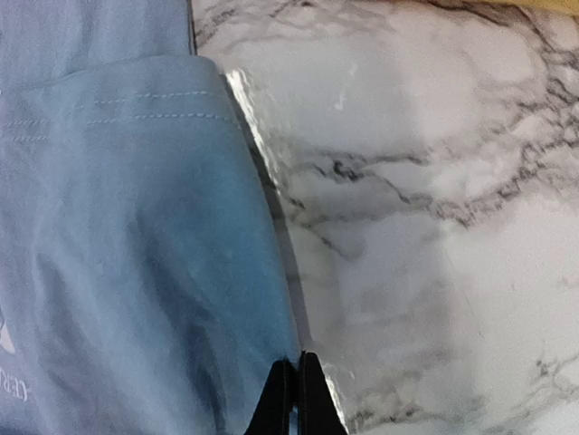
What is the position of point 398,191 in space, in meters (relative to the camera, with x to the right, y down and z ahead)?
(0.036, -0.007, 0.093)

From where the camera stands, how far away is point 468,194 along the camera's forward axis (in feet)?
0.298

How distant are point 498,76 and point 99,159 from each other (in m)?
0.143

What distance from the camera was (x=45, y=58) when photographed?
92mm

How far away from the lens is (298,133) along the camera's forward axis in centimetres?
9.3

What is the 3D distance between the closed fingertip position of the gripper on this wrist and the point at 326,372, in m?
0.019

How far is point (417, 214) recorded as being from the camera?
0.306ft

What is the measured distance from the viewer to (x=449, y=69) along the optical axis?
0.085 metres

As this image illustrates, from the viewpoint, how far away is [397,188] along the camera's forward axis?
0.304ft

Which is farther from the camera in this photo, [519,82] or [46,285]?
[46,285]

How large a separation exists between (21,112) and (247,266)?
11.7 centimetres

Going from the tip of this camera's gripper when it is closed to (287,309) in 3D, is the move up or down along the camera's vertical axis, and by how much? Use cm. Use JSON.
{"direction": "up", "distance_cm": 2.2}

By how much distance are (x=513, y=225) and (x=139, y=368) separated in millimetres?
151

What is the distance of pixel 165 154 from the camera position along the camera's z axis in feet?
0.304

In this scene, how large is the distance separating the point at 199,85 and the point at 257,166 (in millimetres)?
32

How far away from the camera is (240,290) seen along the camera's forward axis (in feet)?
0.321

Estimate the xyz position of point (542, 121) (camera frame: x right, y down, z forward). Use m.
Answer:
(0.097, -0.035, 0.084)

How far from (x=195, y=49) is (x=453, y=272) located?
115mm

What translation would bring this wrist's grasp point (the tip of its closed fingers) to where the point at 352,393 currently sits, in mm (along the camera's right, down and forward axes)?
(26, 16, 11)

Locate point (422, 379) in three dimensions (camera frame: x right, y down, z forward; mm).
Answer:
(55, 64, 101)

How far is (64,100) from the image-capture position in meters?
0.093

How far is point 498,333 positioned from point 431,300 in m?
0.038

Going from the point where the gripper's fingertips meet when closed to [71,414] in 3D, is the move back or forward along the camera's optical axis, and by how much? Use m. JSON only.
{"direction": "forward", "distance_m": 0.021}
